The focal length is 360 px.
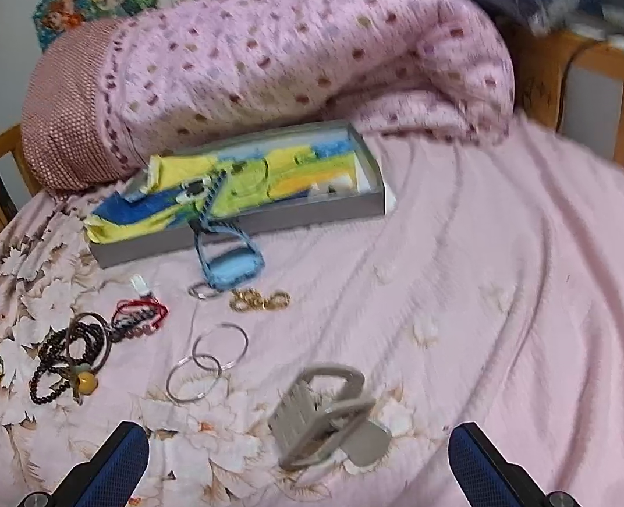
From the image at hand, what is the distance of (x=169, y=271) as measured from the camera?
0.349 metres

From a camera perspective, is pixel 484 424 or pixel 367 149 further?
pixel 367 149

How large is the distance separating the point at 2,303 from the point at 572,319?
0.621m

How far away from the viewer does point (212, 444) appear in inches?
7.42

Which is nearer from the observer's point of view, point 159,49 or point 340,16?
point 340,16

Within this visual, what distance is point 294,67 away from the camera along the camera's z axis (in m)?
0.479

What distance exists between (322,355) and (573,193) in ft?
1.103

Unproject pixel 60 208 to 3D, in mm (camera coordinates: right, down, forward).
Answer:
(-492, -114, 582)

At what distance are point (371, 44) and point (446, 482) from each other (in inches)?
20.81

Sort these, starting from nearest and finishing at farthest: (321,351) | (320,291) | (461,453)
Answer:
(461,453) < (321,351) < (320,291)

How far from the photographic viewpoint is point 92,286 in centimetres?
35.9

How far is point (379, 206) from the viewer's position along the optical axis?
1.201ft

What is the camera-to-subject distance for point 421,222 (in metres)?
0.338

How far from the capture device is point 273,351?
24.9cm

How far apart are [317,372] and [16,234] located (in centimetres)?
66.5

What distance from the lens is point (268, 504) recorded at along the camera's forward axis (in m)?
0.156

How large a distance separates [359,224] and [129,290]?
0.245 m

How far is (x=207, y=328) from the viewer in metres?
0.279

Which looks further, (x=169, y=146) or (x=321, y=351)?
(x=169, y=146)

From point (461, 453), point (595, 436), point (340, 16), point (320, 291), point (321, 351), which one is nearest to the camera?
point (461, 453)

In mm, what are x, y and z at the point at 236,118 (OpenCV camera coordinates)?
(-116, -219, 534)

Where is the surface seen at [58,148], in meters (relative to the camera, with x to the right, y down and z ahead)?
(-0.475, -0.229, 0.543)

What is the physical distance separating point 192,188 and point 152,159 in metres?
0.110
